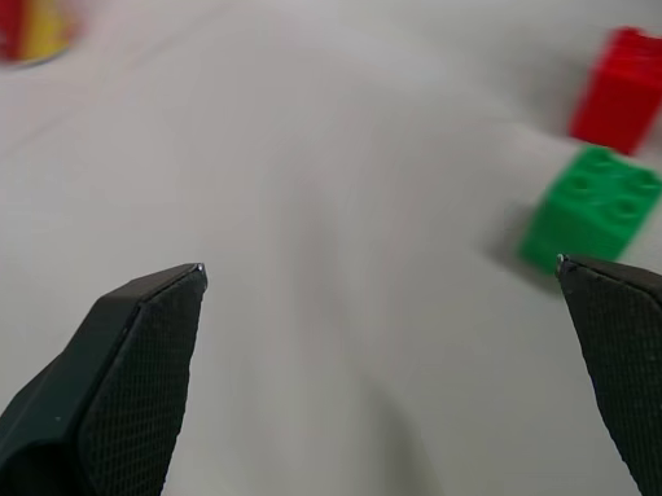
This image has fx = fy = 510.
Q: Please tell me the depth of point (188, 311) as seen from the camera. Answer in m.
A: 0.092
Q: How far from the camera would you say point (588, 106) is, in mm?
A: 220
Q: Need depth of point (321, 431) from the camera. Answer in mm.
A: 167
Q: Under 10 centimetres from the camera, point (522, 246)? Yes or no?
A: no
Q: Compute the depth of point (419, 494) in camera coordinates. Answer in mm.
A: 154
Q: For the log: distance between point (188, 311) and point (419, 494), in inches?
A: 4.0
